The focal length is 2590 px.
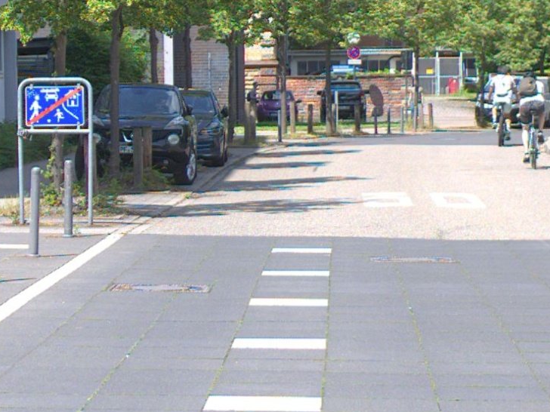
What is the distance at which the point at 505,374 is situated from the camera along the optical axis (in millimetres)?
14392

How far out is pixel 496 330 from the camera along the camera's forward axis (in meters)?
16.9

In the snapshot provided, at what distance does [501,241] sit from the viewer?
1043 inches

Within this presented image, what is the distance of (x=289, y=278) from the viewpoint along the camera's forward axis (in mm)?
21267

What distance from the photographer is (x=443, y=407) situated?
12.8 meters

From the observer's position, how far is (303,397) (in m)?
13.1

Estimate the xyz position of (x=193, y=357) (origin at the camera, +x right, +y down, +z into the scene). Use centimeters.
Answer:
(-47, 87, 1509)

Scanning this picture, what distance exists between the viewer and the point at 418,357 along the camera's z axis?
15.2 m

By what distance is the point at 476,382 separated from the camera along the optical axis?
1392 centimetres

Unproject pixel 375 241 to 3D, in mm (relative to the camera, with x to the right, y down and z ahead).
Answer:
(1014, 349, 26151)

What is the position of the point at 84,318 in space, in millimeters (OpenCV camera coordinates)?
(-1266, 741, 17182)

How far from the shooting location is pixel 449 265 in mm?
22950
